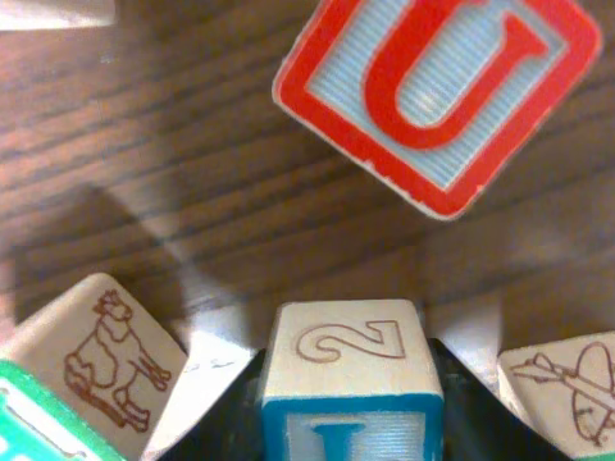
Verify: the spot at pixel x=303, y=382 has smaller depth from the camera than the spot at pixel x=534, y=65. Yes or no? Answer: No
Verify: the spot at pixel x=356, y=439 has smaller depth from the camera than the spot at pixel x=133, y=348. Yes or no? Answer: Yes
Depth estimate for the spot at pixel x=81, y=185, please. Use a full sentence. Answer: The camera sees the spot at pixel x=81, y=185 at a depth of 9.0 cm.
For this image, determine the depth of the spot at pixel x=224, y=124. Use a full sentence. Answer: The spot at pixel x=224, y=124 appears at a camera distance of 8.4 cm.
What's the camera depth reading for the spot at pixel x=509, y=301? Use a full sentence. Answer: The depth of the spot at pixel x=509, y=301 is 9.3 cm.
